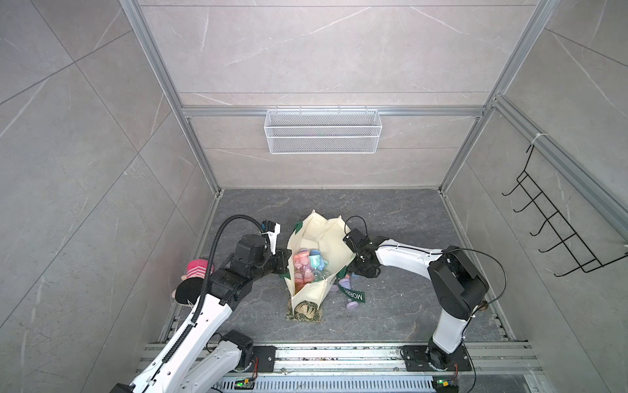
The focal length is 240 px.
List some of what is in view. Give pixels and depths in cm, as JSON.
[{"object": "aluminium base rail", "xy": [302, 367], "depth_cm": 74.3}, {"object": "white wire mesh basket", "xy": [346, 135], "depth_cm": 95.6}, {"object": "black wire hook rack", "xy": [588, 261], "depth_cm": 59.4}]
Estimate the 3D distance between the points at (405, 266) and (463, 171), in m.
0.786
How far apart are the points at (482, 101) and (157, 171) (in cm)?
123.3
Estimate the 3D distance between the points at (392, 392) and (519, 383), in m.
0.388
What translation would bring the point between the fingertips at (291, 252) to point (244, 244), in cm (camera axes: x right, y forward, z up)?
-8.1, -21.6, 5.5
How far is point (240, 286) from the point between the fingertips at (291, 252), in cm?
25.5
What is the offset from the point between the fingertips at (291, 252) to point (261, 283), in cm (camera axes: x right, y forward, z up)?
-13.5, 16.5, -15.2
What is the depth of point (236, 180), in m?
1.238
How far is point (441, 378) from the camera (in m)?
0.739
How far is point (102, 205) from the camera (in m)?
0.616
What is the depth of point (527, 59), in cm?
78.5
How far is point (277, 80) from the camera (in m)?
0.861
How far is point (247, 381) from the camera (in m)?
0.728
